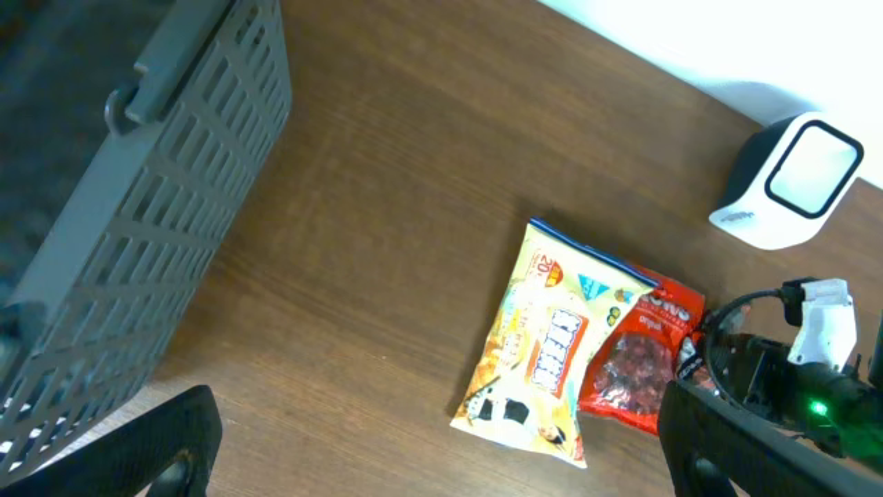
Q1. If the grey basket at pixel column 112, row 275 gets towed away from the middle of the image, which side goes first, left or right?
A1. left

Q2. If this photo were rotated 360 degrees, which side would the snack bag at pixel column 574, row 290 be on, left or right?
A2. right

